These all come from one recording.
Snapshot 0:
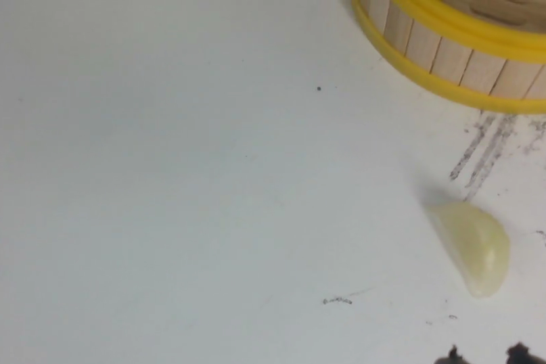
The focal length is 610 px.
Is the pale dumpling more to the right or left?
right

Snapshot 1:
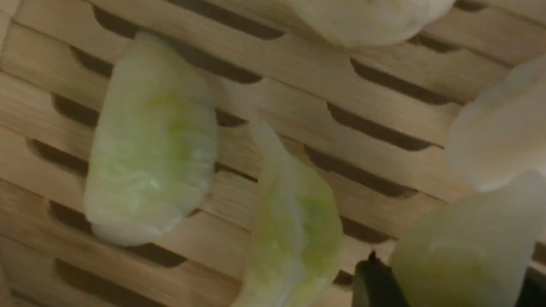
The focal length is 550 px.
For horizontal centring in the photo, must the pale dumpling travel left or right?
right

